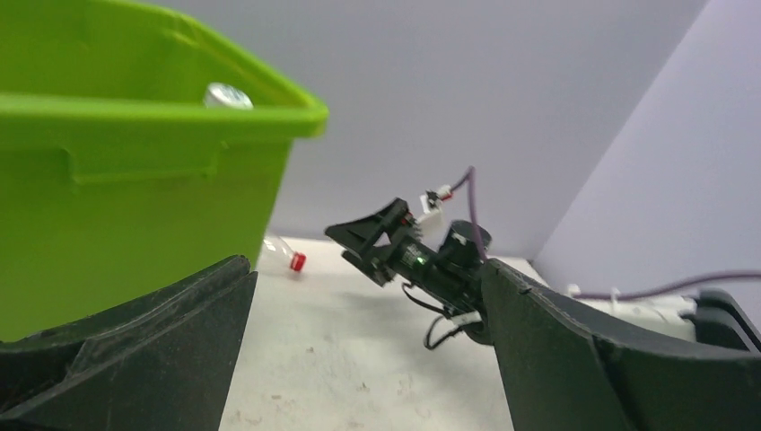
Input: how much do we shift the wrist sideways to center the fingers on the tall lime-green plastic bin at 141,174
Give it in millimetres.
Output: Left by 134 mm.
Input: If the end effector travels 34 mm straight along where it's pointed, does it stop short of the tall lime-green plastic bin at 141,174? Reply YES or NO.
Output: YES.
